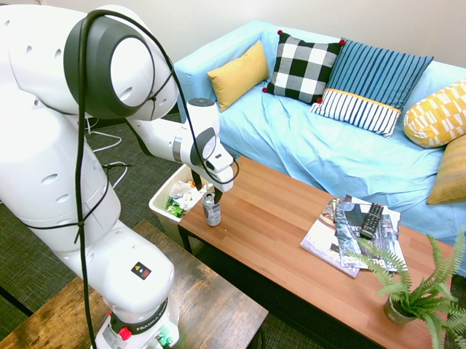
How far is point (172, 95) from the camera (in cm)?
48.3
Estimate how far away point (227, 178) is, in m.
0.813
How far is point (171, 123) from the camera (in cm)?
70.9
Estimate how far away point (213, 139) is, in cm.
71.7
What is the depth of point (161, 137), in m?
0.688
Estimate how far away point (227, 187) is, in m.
0.831
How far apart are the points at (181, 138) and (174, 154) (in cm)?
4.5
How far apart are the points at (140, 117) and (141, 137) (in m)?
0.187
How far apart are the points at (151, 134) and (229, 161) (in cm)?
22.4
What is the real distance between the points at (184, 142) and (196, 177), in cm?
28.1
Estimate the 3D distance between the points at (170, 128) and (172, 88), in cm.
22.7
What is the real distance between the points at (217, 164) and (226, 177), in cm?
5.0
